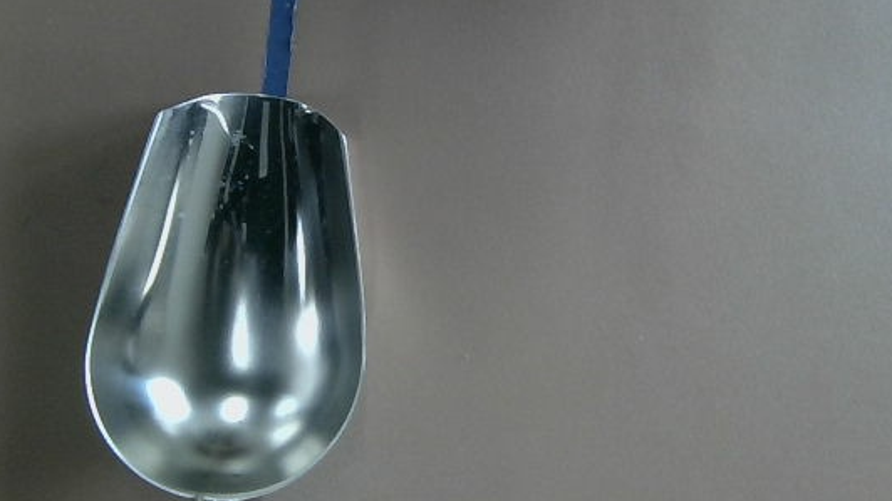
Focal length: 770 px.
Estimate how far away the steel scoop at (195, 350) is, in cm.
27.7
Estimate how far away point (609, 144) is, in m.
0.32
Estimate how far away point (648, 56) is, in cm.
31.6
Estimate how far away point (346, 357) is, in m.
0.29
